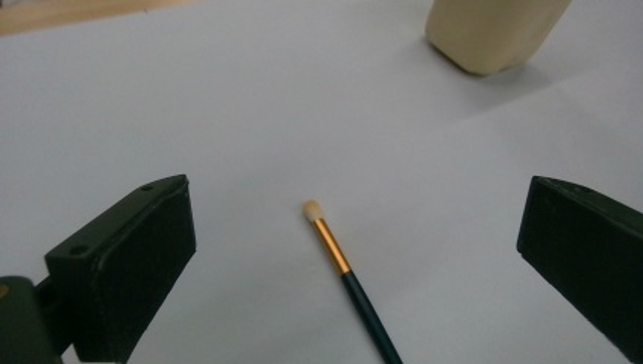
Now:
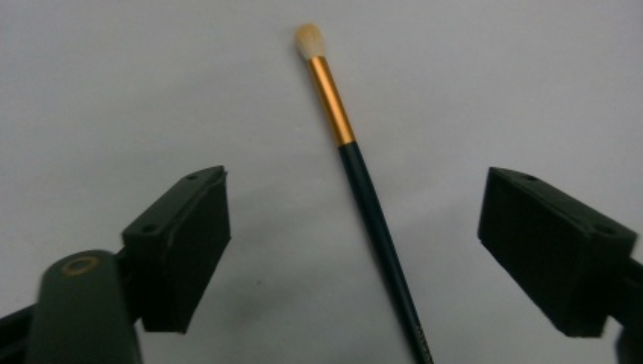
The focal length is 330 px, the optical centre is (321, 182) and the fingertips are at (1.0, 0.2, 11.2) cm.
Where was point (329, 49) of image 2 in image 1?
[326, 213]
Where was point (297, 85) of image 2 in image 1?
[307, 239]
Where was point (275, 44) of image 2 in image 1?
[289, 215]
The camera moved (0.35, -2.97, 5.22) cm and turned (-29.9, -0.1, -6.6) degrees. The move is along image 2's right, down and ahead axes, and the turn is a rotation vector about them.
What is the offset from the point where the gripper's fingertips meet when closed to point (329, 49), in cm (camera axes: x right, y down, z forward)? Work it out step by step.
Same point in image 1: (326, 213)
Lens distortion: small, but there's too little parallax to triangulate reliably
Depth by eye ≈ 13.6 cm
Right of the camera = (x - centre x) * depth / focal length = (329 - 321) * 13.6 / 330 = 0.3 cm
Down from the camera = (y - centre y) * depth / focal length = (49 - 182) * 13.6 / 330 = -5.5 cm
From the fingertips = (right, down, depth) - fingertips = (0.3, -5.5, 13.6) - (1.0, 0.2, 11.2) = (-0.7, -5.7, 2.4) cm
Is that point where the fingertips would close? no
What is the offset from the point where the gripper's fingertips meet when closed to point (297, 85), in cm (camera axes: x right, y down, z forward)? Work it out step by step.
Same point in image 1: (307, 239)
Lens distortion: small
With the camera's turn undone = (307, 239) rotated by (29.9, 0.1, 6.6) degrees = (311, 60)
Disparity in y = 60 - 85 = -25 px
Pixels from centre = 60 - 182 = -122 px
Depth = (focal length * move down - pixels from centre * move ahead) / disparity = (330 * (-2.97) - (-122) * 5.22) / (-25) = (-980.1 - (-636.84)) / (-25) = -343.26 / (-25) = 13.7 cm
Right of the camera = (x - centre x) * depth / focal length = (297 - 321) * 13.7 / 330 = -1.0 cm
Down from the camera = (y - centre y) * depth / focal length = (85 - 182) * 13.7 / 330 = -4.0 cm
From the fingertips = (right, down, depth) - fingertips = (-1.0, -4.0, 13.7) - (1.0, 0.2, 11.2) = (-2.0, -4.2, 2.5) cm
Is that point where the fingertips would close? no
